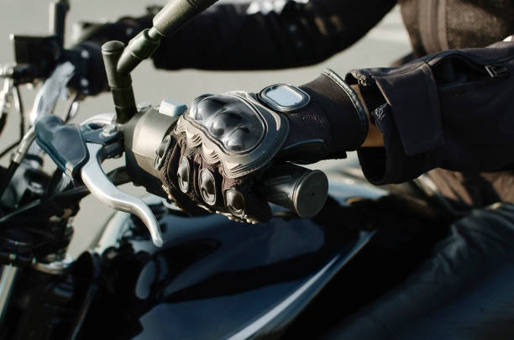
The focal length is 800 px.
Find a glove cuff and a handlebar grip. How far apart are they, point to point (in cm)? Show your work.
Glove cuff: at (339, 111), depth ≈ 77.5 cm
Handlebar grip: at (295, 188), depth ≈ 67.3 cm
Difference in the image plane ≈ 8.7 cm
Depth difference = 77.5 - 67.3 = 10.2 cm
Total distance = √(difference in the image plane² + depth difference²) = √(8.7² + 10.2²) = 13.4 cm
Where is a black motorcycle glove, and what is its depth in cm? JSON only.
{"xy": [255, 142], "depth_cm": 68.7}
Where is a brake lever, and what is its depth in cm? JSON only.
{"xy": [87, 163], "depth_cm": 75.9}
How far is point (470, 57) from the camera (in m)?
0.86
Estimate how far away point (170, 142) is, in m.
0.74
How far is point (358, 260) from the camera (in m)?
1.01
